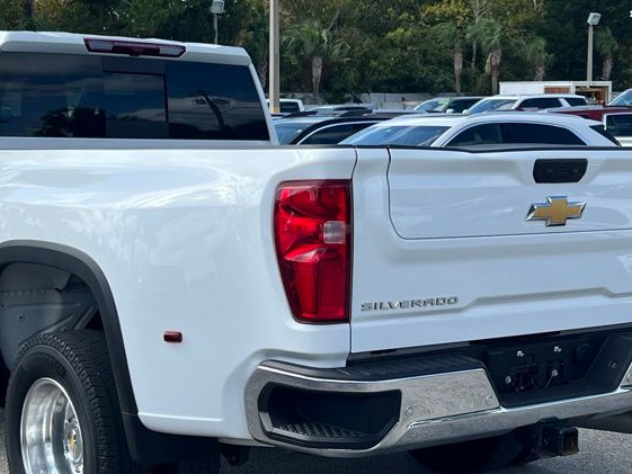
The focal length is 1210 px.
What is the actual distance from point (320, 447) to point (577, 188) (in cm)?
133

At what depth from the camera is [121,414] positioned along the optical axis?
13.5ft

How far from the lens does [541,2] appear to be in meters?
78.0

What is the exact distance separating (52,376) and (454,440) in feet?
4.97

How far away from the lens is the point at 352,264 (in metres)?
3.62

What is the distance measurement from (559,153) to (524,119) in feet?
29.4

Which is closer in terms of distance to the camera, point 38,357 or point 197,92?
point 38,357

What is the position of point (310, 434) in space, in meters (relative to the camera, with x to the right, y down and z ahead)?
(-0.02, 0.61, 3.70)

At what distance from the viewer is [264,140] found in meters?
6.51

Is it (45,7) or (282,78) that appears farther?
(282,78)

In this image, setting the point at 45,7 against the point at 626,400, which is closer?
the point at 626,400

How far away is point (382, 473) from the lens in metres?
5.54

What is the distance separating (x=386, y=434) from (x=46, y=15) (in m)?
49.2

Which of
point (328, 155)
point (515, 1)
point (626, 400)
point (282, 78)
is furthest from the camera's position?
point (515, 1)

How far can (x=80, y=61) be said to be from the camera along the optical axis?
586cm

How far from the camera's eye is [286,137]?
59.9 ft

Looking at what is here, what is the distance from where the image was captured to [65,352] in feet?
14.1

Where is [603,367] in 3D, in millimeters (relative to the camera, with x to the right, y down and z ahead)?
(1023, 466, 4342)

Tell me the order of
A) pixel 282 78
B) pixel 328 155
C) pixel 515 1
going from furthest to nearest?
pixel 515 1 > pixel 282 78 > pixel 328 155

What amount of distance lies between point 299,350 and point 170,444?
2.36 ft

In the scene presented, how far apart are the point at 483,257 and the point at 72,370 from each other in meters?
1.49

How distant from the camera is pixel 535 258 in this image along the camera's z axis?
4133mm

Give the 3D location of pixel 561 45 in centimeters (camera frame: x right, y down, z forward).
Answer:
(1373, -1072, 6836)
